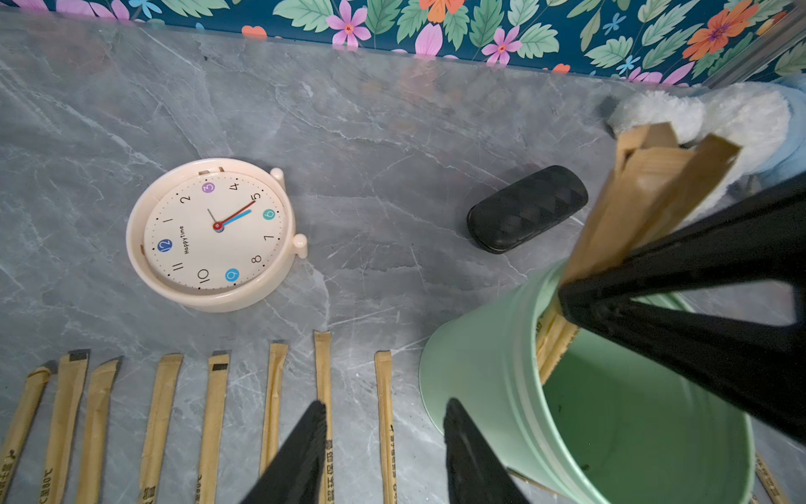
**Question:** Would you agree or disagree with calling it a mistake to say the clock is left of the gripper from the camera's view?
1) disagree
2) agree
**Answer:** 1

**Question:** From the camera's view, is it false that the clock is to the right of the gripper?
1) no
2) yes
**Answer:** 2

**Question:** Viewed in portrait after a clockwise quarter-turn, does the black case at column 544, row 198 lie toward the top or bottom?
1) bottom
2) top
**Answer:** 1

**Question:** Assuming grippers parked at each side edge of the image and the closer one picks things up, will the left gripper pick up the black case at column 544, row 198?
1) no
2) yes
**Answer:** 1

